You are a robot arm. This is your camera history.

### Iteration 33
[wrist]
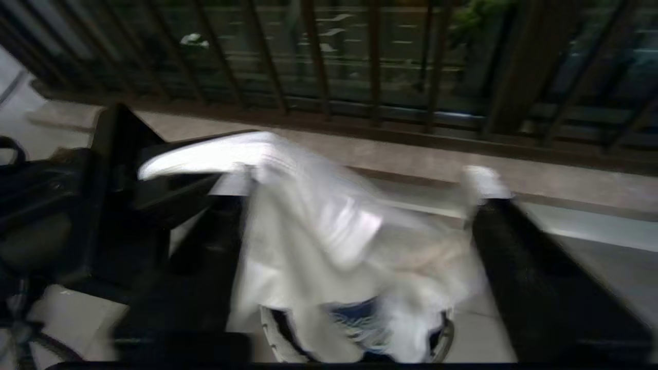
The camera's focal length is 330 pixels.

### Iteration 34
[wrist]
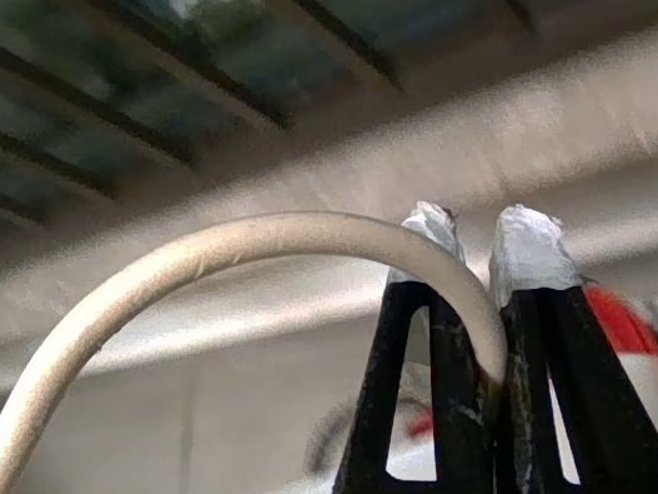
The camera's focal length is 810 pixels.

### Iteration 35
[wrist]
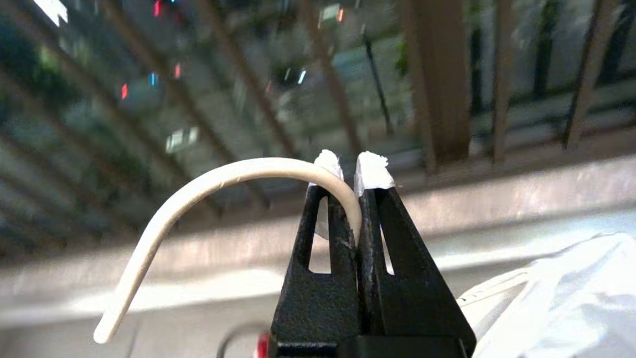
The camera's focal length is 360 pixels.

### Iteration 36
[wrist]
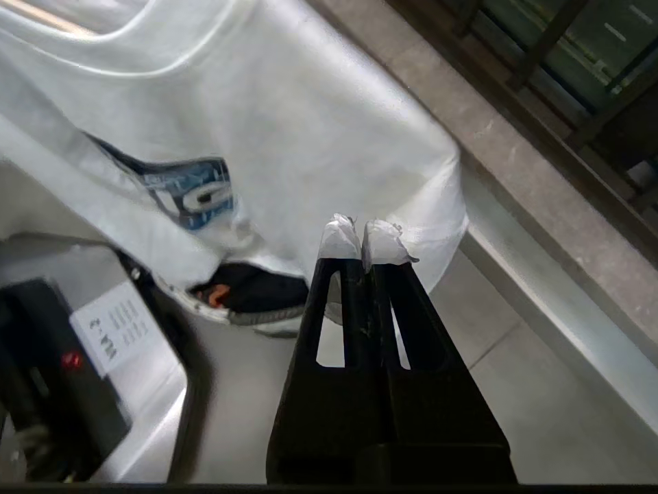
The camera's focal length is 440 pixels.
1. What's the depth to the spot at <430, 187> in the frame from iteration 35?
29.7 inches
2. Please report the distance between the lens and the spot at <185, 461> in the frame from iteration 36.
31.2 inches
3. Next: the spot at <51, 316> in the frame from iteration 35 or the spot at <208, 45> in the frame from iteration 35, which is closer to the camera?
the spot at <208, 45> in the frame from iteration 35
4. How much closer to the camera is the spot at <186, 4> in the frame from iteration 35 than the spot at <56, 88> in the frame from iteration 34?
9.7 inches
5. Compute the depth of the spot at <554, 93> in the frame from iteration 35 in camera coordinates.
26.1 inches
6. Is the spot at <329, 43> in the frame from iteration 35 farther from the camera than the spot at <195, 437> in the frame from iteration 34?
no
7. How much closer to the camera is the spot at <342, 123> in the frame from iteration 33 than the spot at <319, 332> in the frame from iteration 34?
8.1 inches
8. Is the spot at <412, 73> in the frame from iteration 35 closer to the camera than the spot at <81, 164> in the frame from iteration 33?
no
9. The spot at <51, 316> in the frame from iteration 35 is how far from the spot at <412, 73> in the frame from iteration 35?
56.4 inches
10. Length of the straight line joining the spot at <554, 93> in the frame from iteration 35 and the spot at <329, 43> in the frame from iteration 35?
17.5 inches
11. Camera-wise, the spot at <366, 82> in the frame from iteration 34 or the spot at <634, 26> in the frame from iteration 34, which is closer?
the spot at <634, 26> in the frame from iteration 34
